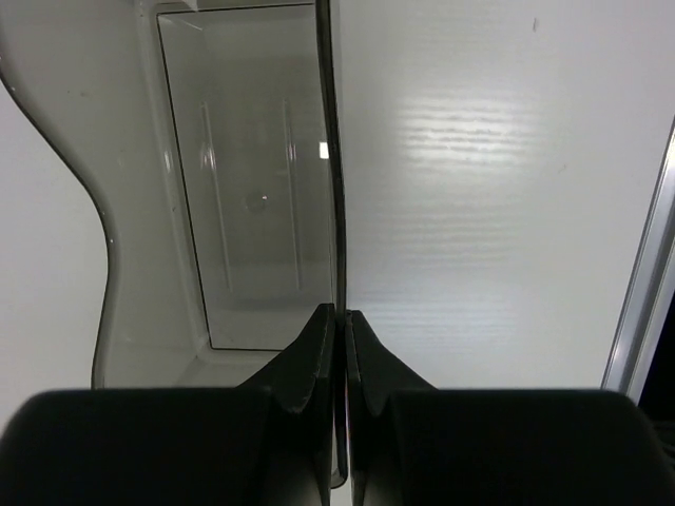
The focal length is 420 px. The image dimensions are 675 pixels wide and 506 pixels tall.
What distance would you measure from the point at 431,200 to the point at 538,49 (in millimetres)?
82

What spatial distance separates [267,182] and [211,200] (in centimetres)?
3.0

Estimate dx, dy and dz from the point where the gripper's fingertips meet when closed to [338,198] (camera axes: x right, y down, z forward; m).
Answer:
(-0.001, -0.051, 0.058)

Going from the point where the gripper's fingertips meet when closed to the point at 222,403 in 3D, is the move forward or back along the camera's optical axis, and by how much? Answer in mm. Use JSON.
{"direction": "back", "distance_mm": 116}

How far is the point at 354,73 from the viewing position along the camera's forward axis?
0.19 meters

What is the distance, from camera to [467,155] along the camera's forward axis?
203 millimetres

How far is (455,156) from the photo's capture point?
0.668ft

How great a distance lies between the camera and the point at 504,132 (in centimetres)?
19.8

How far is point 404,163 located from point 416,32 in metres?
0.06

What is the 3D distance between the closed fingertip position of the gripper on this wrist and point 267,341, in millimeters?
94

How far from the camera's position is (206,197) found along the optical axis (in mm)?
206

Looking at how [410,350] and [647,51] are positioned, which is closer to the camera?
[647,51]

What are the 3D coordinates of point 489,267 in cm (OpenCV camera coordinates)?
(7.8, 0.5, 22.4)

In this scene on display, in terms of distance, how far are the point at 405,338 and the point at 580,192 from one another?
4.75 inches

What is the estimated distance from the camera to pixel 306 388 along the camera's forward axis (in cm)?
7.8

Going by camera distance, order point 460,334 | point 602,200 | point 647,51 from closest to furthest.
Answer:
point 647,51
point 602,200
point 460,334

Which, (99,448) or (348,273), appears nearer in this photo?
(99,448)

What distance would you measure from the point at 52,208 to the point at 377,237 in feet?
0.58

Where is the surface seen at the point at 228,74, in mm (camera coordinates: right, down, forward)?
(-53, -83, 186)

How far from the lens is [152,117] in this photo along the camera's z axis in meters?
0.19

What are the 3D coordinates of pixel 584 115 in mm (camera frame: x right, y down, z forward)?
(113, -67, 194)

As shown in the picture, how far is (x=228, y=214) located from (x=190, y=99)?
0.06 meters

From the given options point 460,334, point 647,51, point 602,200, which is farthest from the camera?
point 460,334

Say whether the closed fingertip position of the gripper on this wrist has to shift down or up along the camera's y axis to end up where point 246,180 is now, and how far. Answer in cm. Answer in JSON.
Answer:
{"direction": "up", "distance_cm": 5.9}

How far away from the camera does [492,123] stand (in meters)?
0.20

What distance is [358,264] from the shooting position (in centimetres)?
22.6

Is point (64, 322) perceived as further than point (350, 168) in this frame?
Yes
